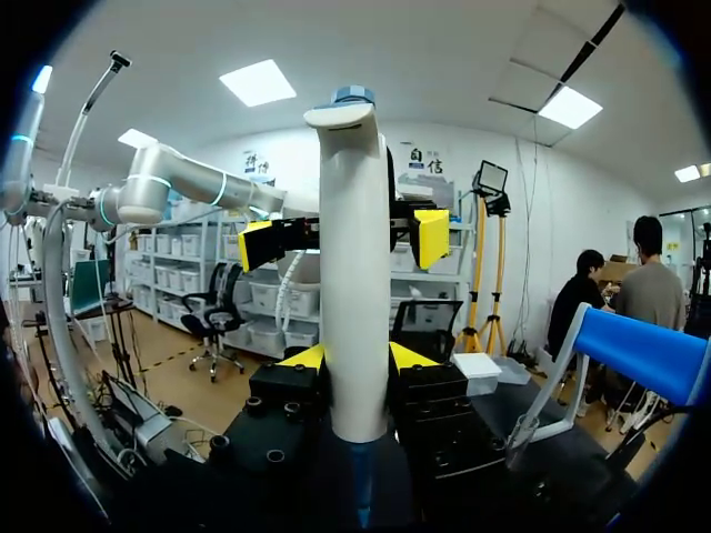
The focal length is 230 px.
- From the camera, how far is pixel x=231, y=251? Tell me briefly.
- The picture puts pixel x=231, y=251 at a depth of 1.96 m.
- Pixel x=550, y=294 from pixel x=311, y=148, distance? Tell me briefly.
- The Euclidean distance from pixel x=550, y=294 to pixel x=311, y=148 measures 3.28 m.
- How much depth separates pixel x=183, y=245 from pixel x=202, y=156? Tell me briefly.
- Relative to pixel x=183, y=245, pixel x=202, y=156 is further back by 0.57 m.
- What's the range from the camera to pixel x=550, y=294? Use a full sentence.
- Seen from the camera, pixel x=550, y=294 lies at a depth of 2.05 m.
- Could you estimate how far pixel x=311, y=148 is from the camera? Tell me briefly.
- The range from the camera to pixel x=311, y=148 is 2.46 m.
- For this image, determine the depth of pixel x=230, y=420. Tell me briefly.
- The z-distance from the camera to pixel x=230, y=420 is 1.06 m.
